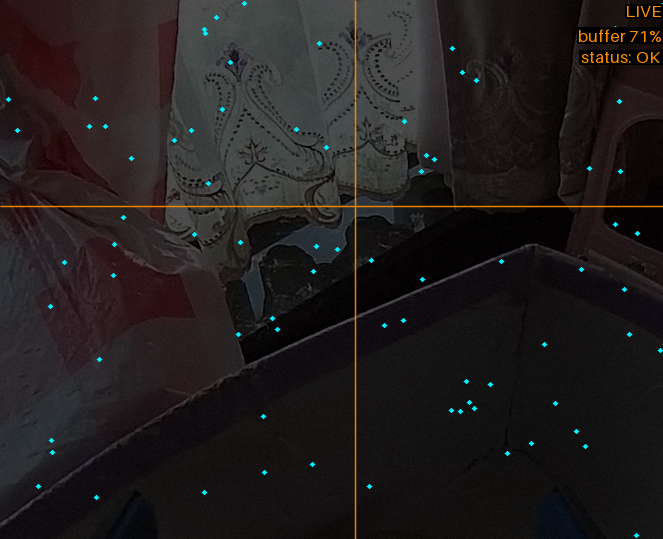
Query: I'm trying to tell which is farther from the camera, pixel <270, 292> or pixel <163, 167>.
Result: Pixel <270, 292>
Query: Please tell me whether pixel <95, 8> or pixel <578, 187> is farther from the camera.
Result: Pixel <578, 187>
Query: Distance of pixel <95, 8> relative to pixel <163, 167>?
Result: Around 0.119 m
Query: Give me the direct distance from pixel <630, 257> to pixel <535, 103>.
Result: Around 0.325 m
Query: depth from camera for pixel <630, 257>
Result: Around 1.007 m
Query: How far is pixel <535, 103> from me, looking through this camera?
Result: Around 0.972 m
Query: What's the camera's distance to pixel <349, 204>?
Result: Around 1.204 m
